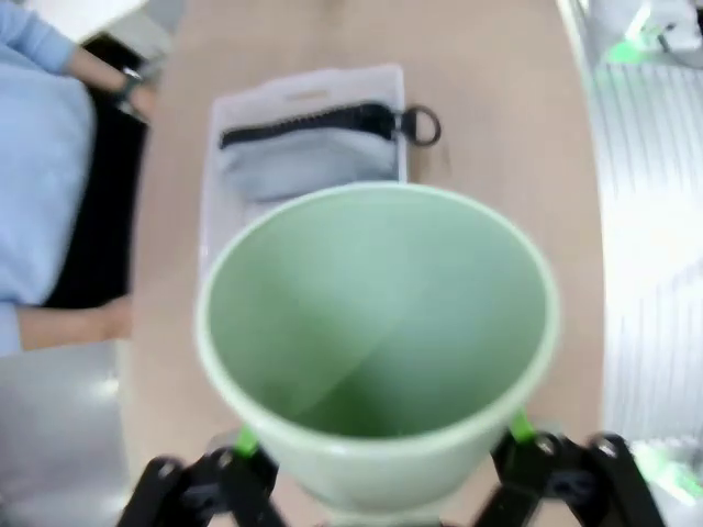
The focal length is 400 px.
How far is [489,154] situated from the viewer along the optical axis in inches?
15.57

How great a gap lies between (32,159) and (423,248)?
548 millimetres

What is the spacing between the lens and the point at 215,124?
0.412m

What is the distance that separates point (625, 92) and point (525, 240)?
0.604 meters

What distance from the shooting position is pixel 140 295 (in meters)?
0.507

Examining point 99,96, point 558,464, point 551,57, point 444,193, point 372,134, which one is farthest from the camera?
point 99,96

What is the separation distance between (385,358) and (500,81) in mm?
386

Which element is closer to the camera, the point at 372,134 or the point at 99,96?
the point at 372,134

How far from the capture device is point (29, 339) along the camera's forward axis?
1.442ft

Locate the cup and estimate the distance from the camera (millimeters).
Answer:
(380, 329), 145 millimeters

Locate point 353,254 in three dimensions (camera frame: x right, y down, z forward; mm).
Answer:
(0, -5, 126)

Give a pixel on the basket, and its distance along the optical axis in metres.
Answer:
(216, 111), 0.412 metres

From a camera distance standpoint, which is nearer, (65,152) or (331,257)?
(331,257)

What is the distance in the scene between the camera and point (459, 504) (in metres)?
0.362

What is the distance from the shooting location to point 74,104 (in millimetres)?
461

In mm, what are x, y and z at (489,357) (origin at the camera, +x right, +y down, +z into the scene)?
(42, 27, 117)

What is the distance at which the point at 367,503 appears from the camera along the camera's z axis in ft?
0.276

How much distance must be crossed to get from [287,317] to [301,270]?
0.016 meters

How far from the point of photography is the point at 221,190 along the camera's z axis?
411 millimetres
